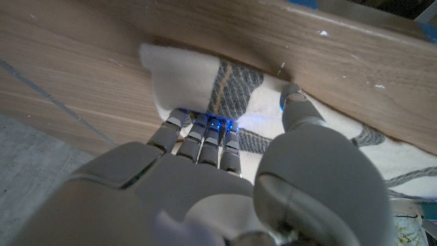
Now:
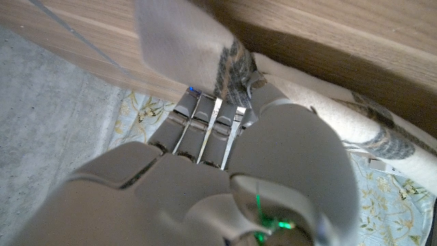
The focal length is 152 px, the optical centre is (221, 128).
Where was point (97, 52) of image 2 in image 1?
[95, 132]
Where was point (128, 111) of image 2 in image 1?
hidden
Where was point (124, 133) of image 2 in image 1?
hidden
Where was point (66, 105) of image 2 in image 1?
[43, 183]
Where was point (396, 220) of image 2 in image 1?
out of view
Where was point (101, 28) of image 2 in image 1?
[108, 118]
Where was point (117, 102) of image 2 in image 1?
hidden
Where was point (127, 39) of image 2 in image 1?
[129, 124]
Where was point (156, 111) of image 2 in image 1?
hidden
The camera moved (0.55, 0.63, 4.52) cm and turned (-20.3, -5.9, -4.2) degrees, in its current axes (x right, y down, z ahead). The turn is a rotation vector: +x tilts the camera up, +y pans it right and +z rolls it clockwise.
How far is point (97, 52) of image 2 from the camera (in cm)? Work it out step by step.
Same point in image 1: (95, 132)
Lens distortion: small, but non-square pixels can throw off triangulation
Depth ~ 31.8 cm
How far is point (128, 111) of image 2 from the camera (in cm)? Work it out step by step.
Same point in image 1: hidden, so can't triangulate
Depth ~ 71.9 cm
